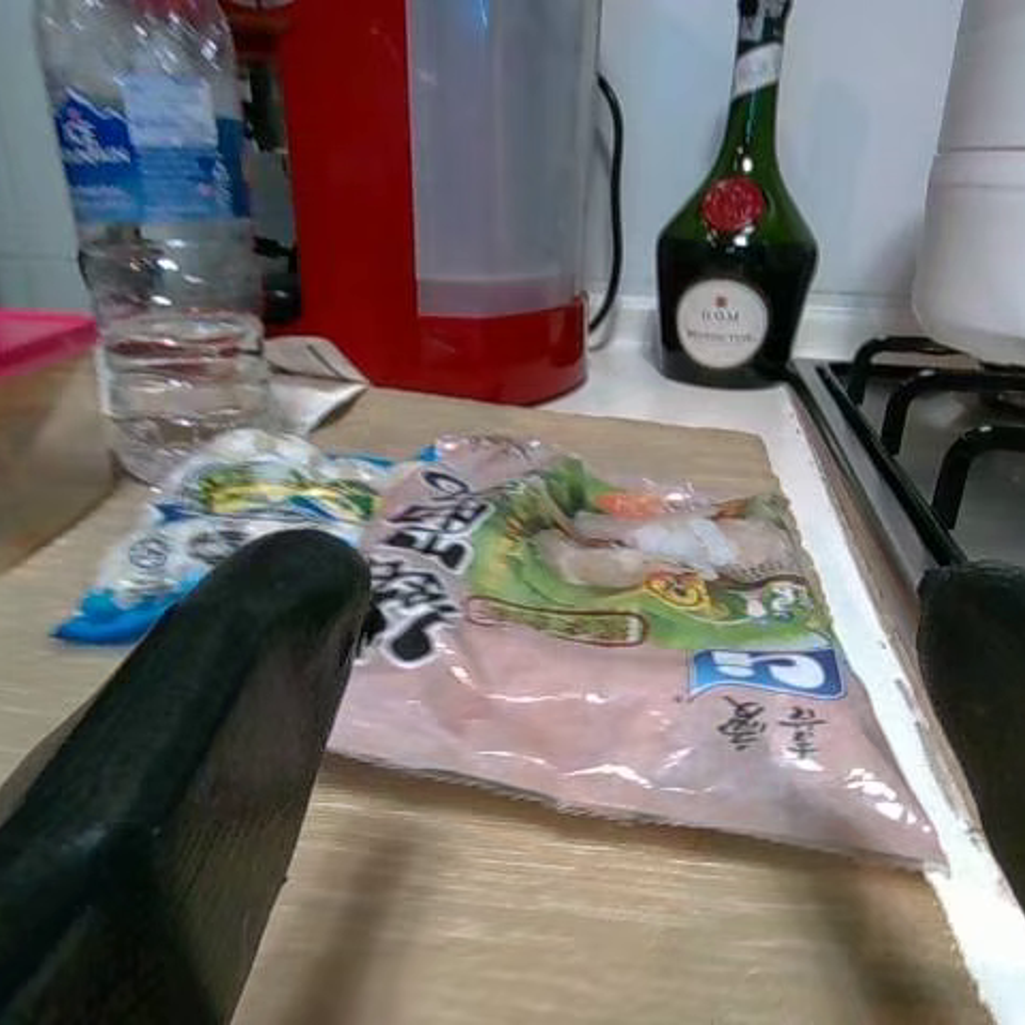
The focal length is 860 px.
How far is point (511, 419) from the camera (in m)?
0.414
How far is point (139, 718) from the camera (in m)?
0.061
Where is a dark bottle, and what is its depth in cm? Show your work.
Location: (737, 250)
Opposite edges: (737, 43), (737, 387)
Apparent span = 387 − 43 = 344 px
Physical span ≈ 19.1 cm
Depth = focal length × physical span / apparent span = 860 × 19.1 / 344 = 47.8 cm
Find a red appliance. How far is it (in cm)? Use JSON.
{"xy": [438, 116], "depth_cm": 39.9}
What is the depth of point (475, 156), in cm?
40.9
